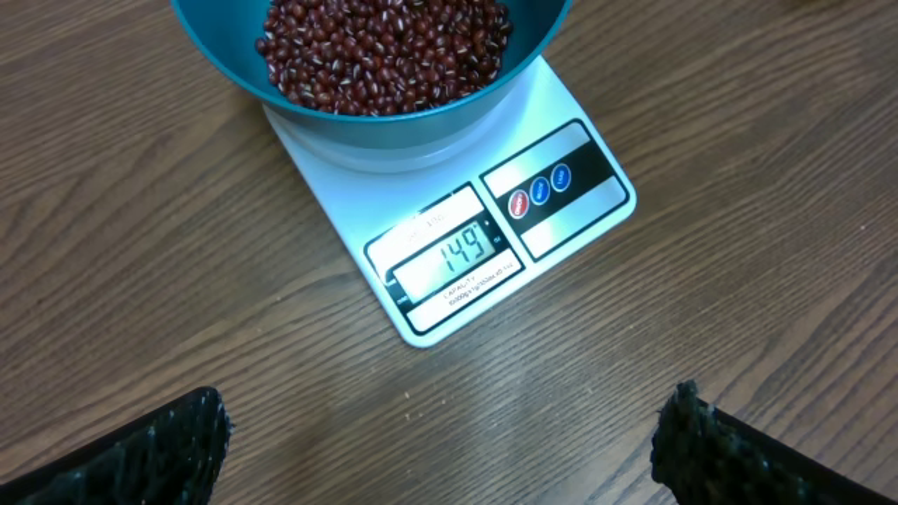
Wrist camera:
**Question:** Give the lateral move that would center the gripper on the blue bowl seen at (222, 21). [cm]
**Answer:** Close to 10.1 cm to the left.

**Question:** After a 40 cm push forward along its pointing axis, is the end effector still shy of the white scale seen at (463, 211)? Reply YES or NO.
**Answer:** NO.

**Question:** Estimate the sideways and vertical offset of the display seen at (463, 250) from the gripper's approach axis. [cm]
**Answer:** It's 0.7 cm to the right and 3.2 cm down in the gripper's frame.

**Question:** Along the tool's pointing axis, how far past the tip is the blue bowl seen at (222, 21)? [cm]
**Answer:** Roughly 15.5 cm ahead of the tips.

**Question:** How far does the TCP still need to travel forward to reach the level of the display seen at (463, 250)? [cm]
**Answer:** Estimated 14.7 cm.

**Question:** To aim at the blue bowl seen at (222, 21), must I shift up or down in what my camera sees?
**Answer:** Camera frame says up.

